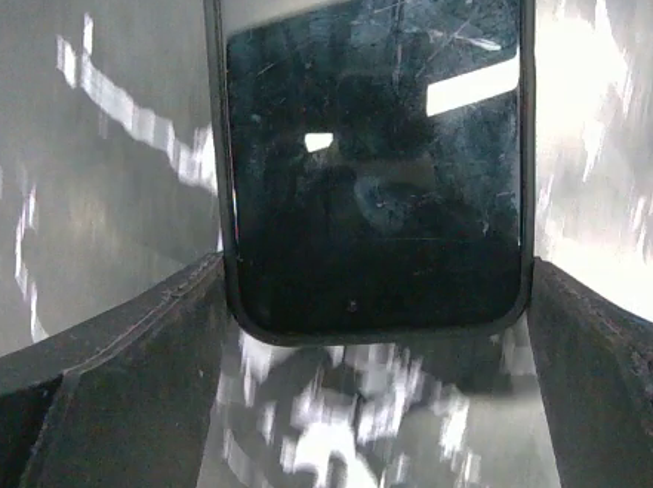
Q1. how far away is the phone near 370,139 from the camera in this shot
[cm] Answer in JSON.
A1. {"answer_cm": 13.6}

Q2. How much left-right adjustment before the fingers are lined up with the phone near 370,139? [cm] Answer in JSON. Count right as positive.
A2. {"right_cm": -0.2}

